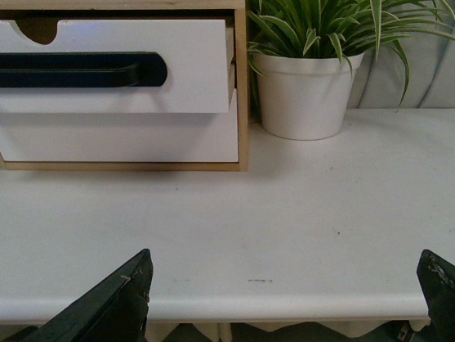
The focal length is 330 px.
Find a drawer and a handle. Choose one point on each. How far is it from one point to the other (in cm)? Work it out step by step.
Drawer: at (194, 47), depth ≈ 27.7 cm
Handle: at (101, 69), depth ≈ 27.5 cm
Offset across the image ≈ 8.1 cm
Depth offset = 27.7 - 27.5 = 0.2 cm
Distance = √(offset across the image² + depth offset²) = √(8.1² + 0.2²) = 8.1 cm
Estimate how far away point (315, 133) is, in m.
0.54
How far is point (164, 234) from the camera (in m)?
0.34
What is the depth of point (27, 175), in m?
0.44
